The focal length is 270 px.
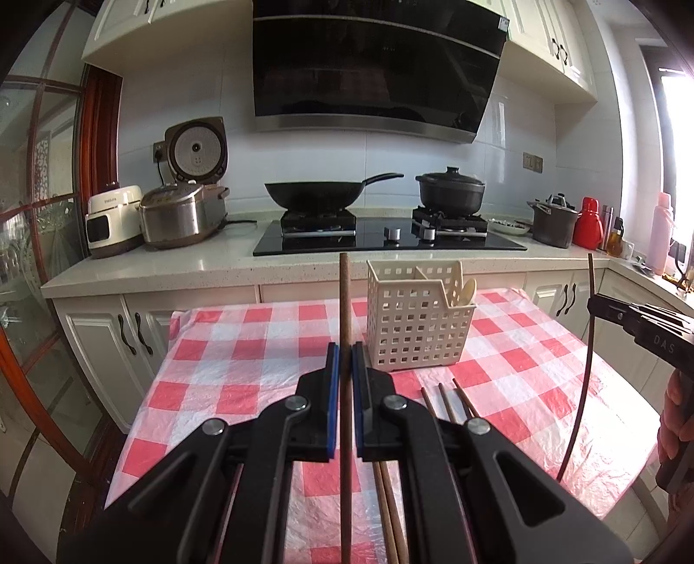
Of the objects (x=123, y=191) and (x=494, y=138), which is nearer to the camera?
(x=123, y=191)

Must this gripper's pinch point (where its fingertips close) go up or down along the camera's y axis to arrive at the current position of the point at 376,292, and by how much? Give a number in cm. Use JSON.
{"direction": "up", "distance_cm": 2.6}

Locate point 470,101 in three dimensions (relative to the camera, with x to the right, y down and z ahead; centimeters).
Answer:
(49.6, -73.1, 79.3)

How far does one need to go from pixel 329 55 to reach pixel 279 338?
87.0cm

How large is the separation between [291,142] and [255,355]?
871mm

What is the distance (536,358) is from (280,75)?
1044 mm

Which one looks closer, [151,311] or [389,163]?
[151,311]

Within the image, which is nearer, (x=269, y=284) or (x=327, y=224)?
(x=269, y=284)

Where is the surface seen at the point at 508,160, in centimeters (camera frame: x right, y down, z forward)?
(84.6, -65.0, 110.1)

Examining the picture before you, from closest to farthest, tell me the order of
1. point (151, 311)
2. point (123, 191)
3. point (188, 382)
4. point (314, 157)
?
point (188, 382), point (151, 311), point (123, 191), point (314, 157)

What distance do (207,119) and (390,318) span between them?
926mm

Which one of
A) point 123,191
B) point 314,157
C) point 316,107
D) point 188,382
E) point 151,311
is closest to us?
point 188,382

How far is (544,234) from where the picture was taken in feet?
2.668

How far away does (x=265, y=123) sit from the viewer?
821 millimetres

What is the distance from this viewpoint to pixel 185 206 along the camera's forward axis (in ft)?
2.108

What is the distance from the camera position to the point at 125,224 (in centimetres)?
64.9

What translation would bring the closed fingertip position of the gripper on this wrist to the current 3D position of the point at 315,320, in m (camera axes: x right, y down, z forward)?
(-0.058, 0.033, 0.384)

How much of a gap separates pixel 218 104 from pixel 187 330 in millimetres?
925

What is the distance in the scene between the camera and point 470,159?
42.51 inches

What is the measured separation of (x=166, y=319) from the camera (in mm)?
549

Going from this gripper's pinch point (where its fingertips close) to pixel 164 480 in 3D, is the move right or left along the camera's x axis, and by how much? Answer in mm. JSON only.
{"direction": "left", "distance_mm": 43}

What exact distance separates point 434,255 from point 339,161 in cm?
63.6

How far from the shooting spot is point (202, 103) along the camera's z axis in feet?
2.617

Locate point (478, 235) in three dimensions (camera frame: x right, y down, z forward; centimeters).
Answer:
(44.2, -16.7, 80.8)

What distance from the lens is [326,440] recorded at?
62 mm

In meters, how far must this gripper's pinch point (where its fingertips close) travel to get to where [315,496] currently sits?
0.187

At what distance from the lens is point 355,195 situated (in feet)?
2.493
